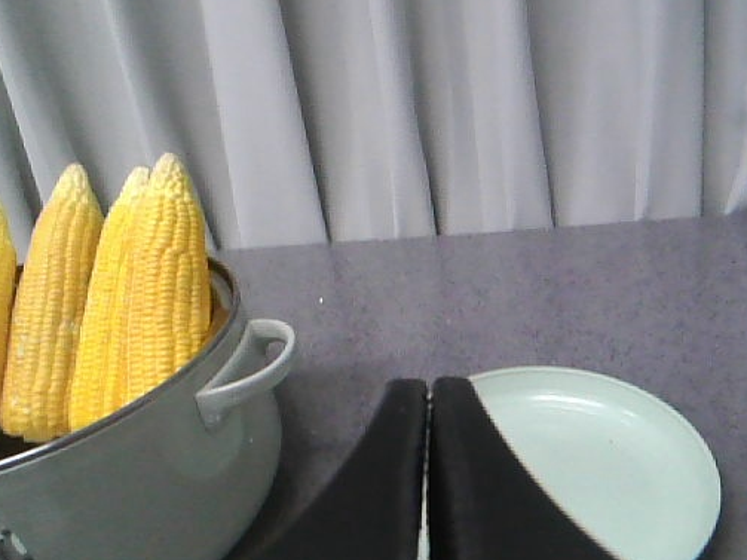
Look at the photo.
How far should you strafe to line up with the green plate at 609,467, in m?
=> right 0.110 meters
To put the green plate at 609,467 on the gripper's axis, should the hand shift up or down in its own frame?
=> down
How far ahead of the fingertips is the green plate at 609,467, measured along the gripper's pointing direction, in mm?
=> 268 millimeters
